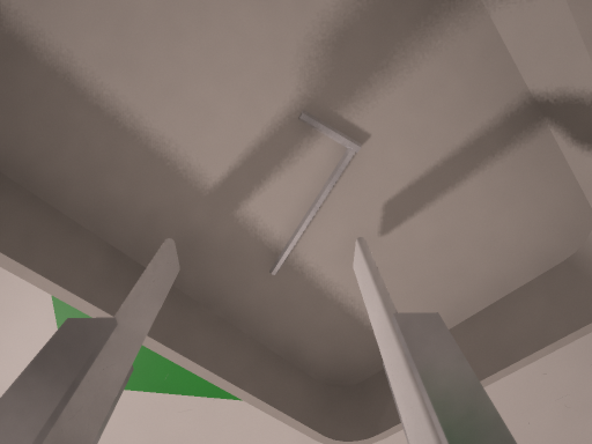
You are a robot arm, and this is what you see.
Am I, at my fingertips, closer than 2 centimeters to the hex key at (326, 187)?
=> no
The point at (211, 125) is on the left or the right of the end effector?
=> left
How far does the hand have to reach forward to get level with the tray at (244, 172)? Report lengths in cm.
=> approx. 1.0 centimeters
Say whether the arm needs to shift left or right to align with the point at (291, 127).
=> right
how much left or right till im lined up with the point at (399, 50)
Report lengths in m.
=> 0.055 meters to the right
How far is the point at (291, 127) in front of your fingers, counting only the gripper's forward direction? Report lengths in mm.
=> approx. 10 millimeters
